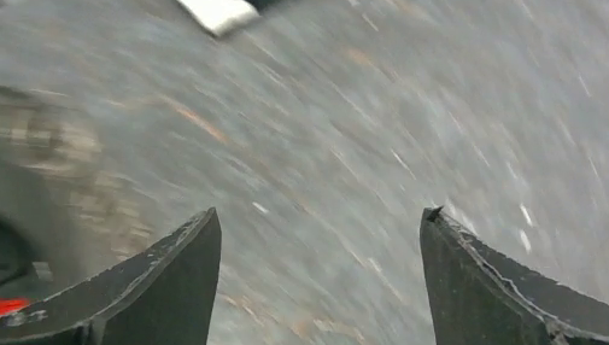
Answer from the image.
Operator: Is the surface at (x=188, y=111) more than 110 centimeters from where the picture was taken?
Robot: No
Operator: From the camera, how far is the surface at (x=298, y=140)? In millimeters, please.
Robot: 478 millimeters
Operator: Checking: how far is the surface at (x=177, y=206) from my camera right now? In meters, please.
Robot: 0.439 meters
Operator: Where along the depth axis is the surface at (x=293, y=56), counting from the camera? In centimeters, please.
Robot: 53.8 centimeters
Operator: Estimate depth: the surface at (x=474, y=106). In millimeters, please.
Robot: 504 millimeters
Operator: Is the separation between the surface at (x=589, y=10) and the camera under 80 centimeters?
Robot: Yes
